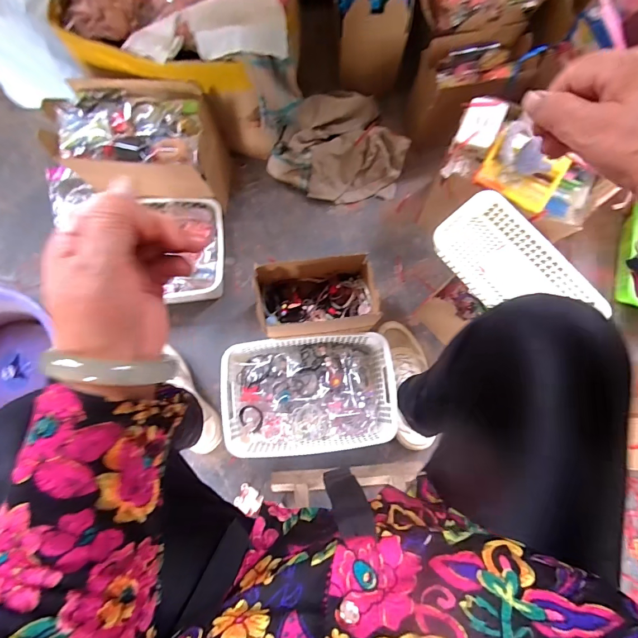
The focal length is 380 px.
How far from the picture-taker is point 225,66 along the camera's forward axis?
0.596 metres

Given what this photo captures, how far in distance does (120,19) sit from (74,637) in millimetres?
815

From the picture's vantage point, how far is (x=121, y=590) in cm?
23.0

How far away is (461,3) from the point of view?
26.38 inches

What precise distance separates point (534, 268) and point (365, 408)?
37.6 cm

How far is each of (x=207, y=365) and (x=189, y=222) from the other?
0.927 ft

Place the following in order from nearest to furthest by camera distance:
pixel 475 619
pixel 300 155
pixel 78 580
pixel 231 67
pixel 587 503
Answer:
pixel 475 619
pixel 78 580
pixel 587 503
pixel 231 67
pixel 300 155

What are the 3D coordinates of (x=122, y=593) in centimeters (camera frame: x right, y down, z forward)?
(-12.0, 16.7, 23.0)

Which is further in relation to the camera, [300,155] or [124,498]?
[300,155]

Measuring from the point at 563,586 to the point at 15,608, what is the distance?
0.291 meters

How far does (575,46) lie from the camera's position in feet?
2.006

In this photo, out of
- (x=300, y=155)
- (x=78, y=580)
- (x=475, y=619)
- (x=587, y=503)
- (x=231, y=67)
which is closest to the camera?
(x=475, y=619)

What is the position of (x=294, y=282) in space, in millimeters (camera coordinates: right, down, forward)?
(-47, -68, 714)

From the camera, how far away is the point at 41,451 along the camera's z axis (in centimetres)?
20.7

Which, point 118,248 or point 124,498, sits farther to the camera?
point 124,498

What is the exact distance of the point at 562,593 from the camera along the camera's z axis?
0.192 metres

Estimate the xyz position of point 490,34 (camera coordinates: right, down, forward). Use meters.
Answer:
(0.327, -0.543, 0.722)

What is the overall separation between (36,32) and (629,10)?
3.248ft

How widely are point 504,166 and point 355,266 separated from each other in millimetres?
275

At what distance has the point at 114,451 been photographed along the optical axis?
0.220 metres

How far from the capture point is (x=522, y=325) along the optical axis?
0.348 m

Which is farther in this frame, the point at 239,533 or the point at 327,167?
the point at 327,167

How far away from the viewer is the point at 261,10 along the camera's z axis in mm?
583
